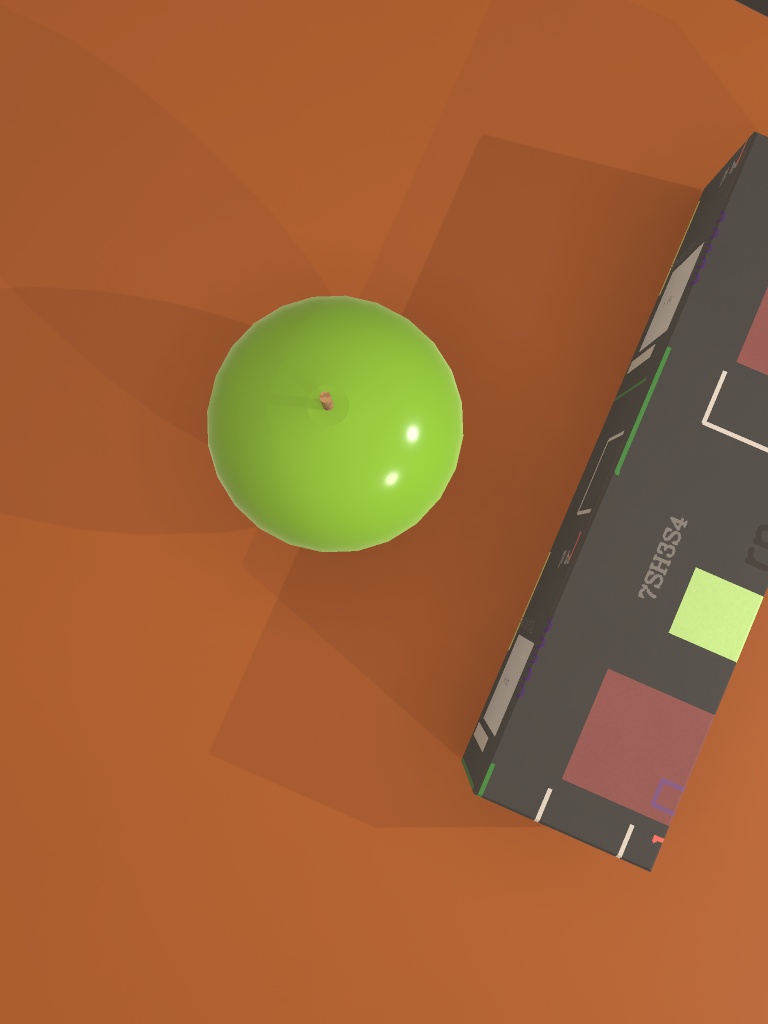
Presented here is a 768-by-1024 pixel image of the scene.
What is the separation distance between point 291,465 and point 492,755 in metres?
0.090

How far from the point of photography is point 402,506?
202mm

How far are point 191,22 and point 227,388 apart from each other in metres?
0.138

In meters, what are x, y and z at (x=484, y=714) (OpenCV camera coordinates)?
(0.029, 0.059, 0.241)

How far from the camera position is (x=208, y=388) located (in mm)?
253

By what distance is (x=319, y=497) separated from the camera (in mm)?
194

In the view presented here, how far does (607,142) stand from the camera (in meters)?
0.257

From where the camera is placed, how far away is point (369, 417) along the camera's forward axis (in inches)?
7.50

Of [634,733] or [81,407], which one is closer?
[634,733]

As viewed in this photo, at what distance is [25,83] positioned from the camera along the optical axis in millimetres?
257

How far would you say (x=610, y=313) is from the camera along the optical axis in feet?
0.833

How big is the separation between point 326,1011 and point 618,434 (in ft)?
0.616

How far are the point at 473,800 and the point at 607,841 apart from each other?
0.155ft

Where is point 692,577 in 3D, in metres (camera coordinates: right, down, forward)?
(0.080, 0.017, 0.213)

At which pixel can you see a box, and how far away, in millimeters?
(649, 556), 214 millimeters

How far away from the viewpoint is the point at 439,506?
251 mm

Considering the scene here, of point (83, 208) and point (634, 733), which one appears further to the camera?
point (83, 208)

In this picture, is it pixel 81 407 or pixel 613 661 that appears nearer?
pixel 613 661
